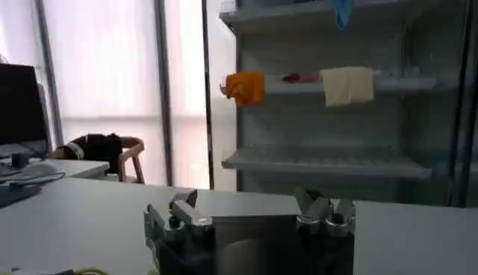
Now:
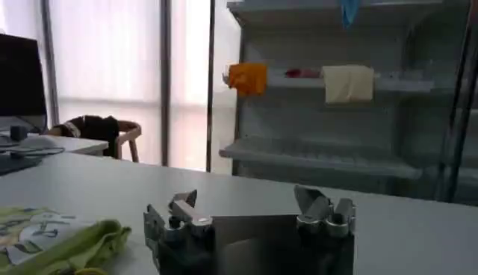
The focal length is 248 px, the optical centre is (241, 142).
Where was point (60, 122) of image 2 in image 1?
[64, 142]
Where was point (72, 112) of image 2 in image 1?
[76, 131]
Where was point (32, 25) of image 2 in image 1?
[32, 49]
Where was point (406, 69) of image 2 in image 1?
[406, 67]
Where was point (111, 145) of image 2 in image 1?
[113, 164]
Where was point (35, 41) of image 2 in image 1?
[32, 68]
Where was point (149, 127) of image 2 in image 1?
[152, 141]
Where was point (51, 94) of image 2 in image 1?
[54, 116]
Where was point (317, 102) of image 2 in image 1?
[318, 106]
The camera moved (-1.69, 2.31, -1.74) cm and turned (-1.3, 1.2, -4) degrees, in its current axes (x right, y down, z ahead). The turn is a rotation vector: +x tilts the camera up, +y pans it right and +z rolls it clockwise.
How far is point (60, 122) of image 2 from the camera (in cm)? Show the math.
In image 1: (64, 142)
Lens distortion: small
Corrected for the turn = (64, 142) rotated by (1.3, -1.2, 4) degrees = (57, 124)
Shift in x = 57 − 60 = -3 px, too small to triangulate
Estimated depth ≈ 236.0 cm
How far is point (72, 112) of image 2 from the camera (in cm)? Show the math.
In image 1: (76, 131)
Lens distortion: small
Corrected for the turn = (76, 131) rotated by (1.3, -1.2, 4) degrees = (69, 113)
Shift in x = 69 − 72 = -3 px, too small to triangulate
Estimated depth ≈ 230.7 cm
